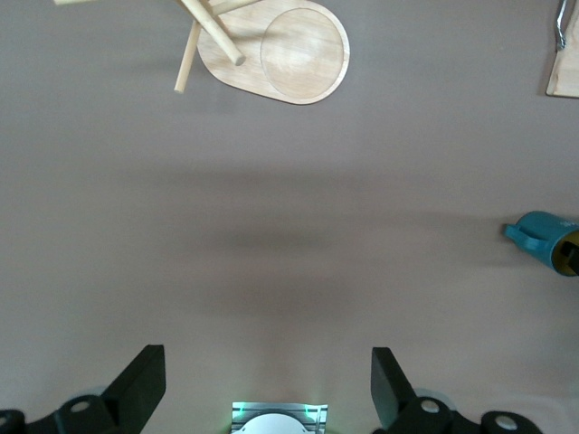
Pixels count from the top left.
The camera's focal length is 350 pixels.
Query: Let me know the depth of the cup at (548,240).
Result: about 20.8 inches
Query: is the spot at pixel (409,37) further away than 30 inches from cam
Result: no
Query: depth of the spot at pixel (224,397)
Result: about 27.5 inches
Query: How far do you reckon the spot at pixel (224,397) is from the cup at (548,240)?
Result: about 25.2 inches
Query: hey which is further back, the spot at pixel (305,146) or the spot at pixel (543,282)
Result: the spot at pixel (543,282)
